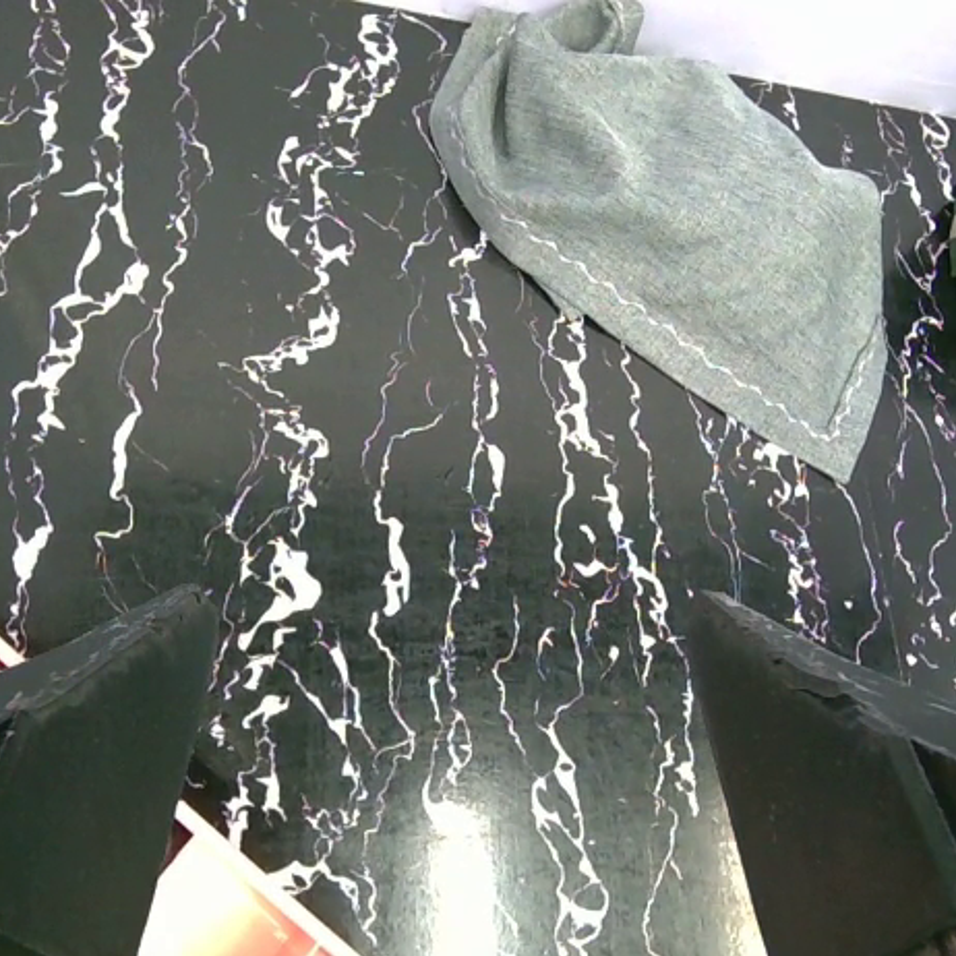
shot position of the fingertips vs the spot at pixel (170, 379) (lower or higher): lower
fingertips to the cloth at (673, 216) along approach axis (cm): 36
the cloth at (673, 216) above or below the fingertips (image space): above
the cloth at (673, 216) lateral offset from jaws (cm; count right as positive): +12
